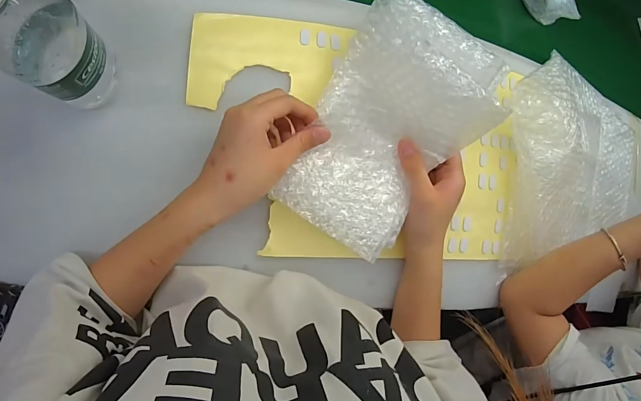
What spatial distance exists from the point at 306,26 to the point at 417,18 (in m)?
0.12

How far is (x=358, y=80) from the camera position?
31.5 centimetres

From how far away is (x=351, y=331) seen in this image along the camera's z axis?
0.29 metres

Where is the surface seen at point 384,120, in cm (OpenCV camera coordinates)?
(5.7, -7.0, 33.2)

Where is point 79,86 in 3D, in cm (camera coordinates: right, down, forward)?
(-17.6, -8.9, 24.0)

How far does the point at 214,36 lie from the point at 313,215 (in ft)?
0.65

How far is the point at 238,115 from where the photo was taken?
29.0cm

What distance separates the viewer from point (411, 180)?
13.81 inches

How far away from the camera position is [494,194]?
0.44 metres

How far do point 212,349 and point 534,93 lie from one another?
406 millimetres

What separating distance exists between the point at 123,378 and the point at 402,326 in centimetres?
29.4

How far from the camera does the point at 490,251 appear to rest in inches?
17.43

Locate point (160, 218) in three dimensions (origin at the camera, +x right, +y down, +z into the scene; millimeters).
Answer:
(-130, 14, 299)

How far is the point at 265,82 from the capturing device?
0.36m

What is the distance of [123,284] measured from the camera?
29.0 centimetres

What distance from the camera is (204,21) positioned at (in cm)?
34.1

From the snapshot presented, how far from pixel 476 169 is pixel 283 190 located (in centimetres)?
23.9
